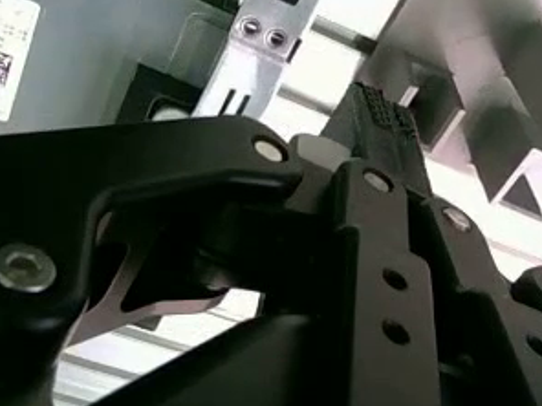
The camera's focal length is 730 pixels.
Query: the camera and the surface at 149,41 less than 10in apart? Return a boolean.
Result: true
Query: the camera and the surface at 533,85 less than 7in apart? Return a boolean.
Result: false
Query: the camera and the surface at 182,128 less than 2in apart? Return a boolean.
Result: false
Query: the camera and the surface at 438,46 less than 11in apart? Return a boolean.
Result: false
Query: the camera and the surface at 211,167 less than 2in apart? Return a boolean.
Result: false
